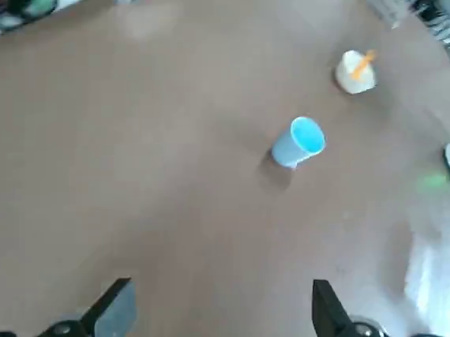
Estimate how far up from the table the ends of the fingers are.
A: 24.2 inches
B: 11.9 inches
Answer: B
